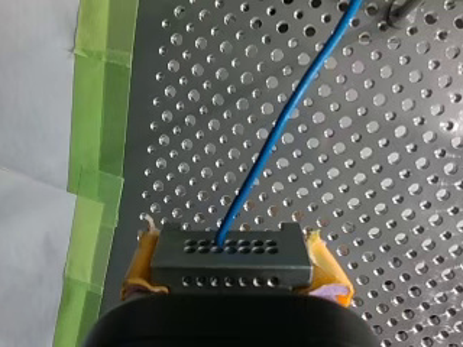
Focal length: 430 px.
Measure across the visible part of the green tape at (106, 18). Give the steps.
True size ≈ 4.8 cm
Edge pixels: (69, 171), (121, 175)
Apparent size = √((121 − 69)² + (175 − 171)²) = 52 px
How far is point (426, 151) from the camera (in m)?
0.322
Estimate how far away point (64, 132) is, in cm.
37.9
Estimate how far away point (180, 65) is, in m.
0.345
